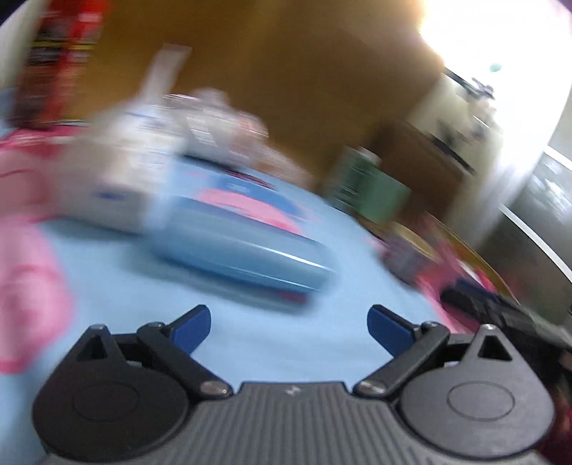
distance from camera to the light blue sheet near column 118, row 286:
13 cm
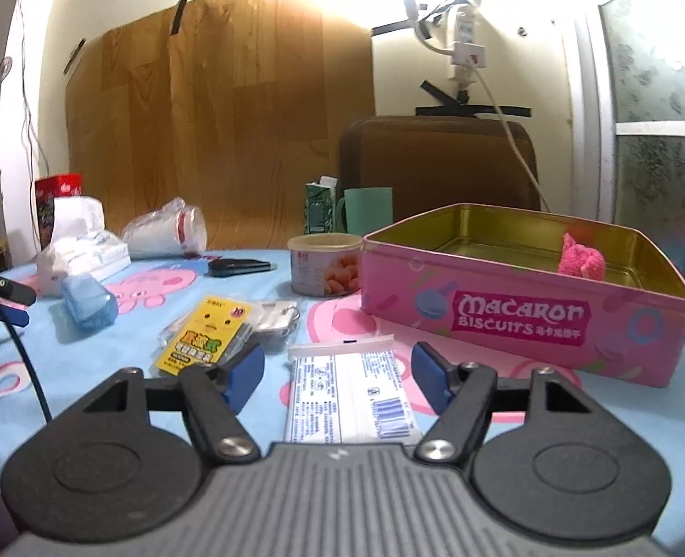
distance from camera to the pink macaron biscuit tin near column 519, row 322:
22 cm
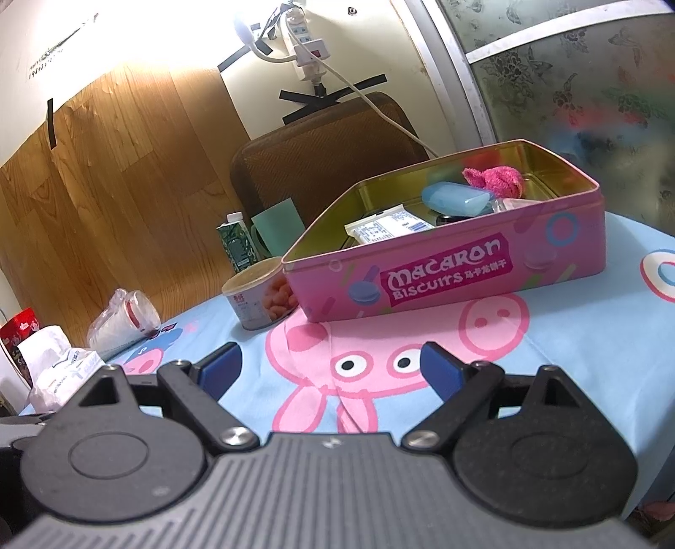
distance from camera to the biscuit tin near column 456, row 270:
23 cm
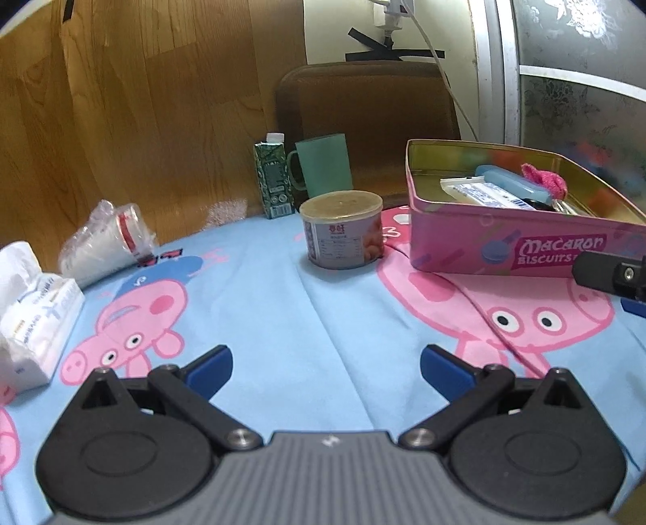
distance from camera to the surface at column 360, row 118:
46 cm
